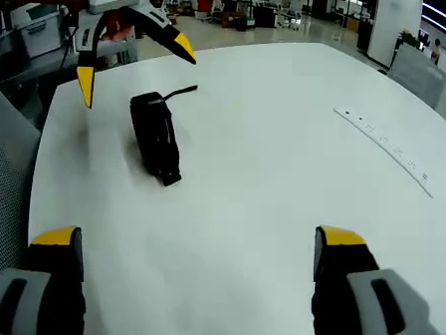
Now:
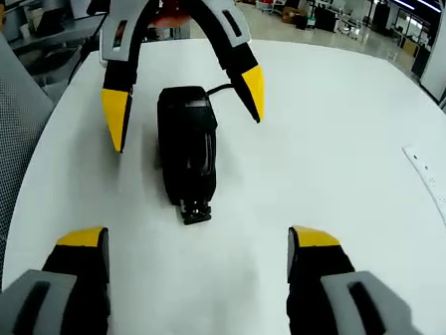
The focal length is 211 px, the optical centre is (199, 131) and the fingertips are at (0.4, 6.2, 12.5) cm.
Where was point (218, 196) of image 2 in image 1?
[184, 164]
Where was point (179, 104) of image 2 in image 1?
[147, 102]
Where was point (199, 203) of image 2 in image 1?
[171, 167]
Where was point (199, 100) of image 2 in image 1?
[157, 99]
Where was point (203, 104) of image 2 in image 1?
[160, 101]
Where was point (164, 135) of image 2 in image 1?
[137, 124]
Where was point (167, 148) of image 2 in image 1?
[141, 132]
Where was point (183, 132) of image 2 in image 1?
[151, 117]
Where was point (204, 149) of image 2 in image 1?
[166, 128]
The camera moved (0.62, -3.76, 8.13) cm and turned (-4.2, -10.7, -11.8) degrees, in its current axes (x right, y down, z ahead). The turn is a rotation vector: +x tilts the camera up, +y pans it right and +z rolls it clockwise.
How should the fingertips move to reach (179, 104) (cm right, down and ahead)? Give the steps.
Same point in image 1: (147, 102)
Lens distortion: too large to triangulate
Depth ~ 15.5 cm
Right of the camera = (x - centre x) * depth / focal length = (179 - 199) * 15.5 / 211 = -1.5 cm
Down from the camera = (y - centre y) * depth / focal length = (104 - 131) * 15.5 / 211 = -2.0 cm
From the fingertips = (right, down, depth) - fingertips = (-1.5, -2.0, 15.5) - (0.4, 6.2, 12.5) = (-1.9, -8.2, 3.0) cm
Between the fingers? no
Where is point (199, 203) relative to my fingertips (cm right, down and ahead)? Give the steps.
Same point in image 1: (171, 167)
Lens distortion: small
Corrected for the turn = (171, 167) rotated by (4.2, 10.7, 11.8) degrees = (205, 149)
Parallax in y = 149 - 203 = -54 px
Pixels from centre = 149 - 131 = 18 px
Depth = (focal length * move down - pixels from centre * move ahead) / parallax = (211 * (-3.76) - 18 * 8.13) / (-54) = (-793.36 - 146.34) / (-54) = -939.7 / (-54) = 17.4 cm
Right of the camera ~ 0.0 cm
Down from the camera ~ 6.2 cm
From the fingertips = (right, down, depth) - fingertips = (0.0, 6.2, 17.4) - (0.4, 6.2, 12.5) = (-0.4, 0.0, 4.9) cm
Between the fingers? no
